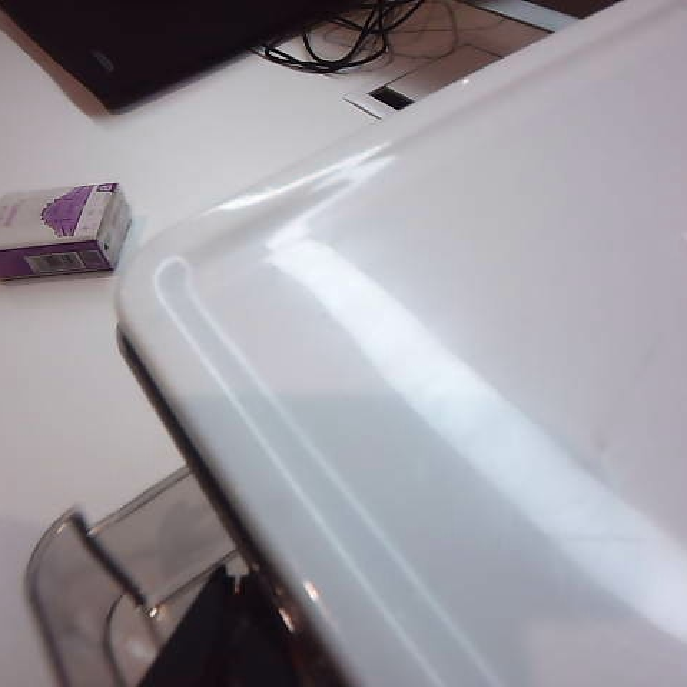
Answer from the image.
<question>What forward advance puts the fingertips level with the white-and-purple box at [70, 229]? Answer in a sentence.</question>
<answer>The forward distance from the fingertips along the approach axis to the white-and-purple box at [70, 229] is 10.9in.</answer>
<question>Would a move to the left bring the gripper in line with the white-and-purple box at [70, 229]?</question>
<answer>Yes</answer>
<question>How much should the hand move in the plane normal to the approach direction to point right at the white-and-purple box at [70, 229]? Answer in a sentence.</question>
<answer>The in-plane displacement from the gripper axis to the white-and-purple box at [70, 229] amounts to 4.9in to the left and 2.2in down.</answer>
